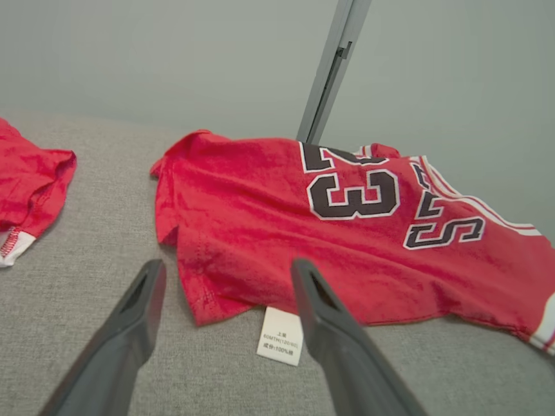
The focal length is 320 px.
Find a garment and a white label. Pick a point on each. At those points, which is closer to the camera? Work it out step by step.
Garment: at (268, 200), depth: about 28.2 cm
White label: at (282, 337), depth: about 19.0 cm
Compare the depths: 19.0 < 28.2
Answer: white label
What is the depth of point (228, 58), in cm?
63.5
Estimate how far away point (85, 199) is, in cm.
25.9
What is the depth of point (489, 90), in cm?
72.5
